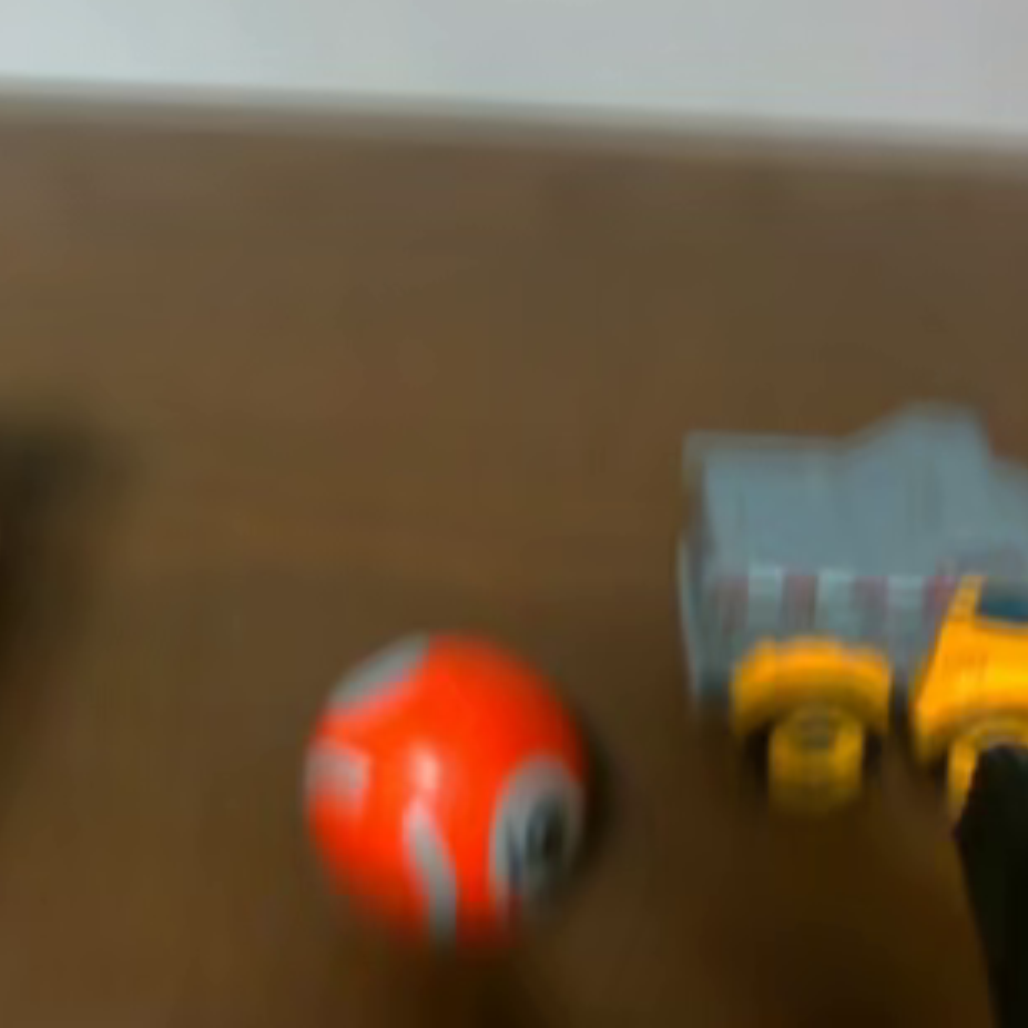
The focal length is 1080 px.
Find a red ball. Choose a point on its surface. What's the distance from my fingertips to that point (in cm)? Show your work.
Where the fingertips would meet: at (443, 821), depth ≈ 9.5 cm
Red ball: at (444, 756), depth ≈ 20.5 cm
Forward = object depth - fingertip depth = 20.5 - 9.5 = 11.0 cm
Right of the fingertips ≈ 0.0 cm
Down from the fingertips ≈ 2.8 cm
Straight-line distance = √(forward² + right² + down²) = √(11.0² + 0.0² + 2.8²) = 11.4 cm
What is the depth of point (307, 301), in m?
0.429
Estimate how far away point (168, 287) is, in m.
0.436
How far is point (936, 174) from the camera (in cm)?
53.0
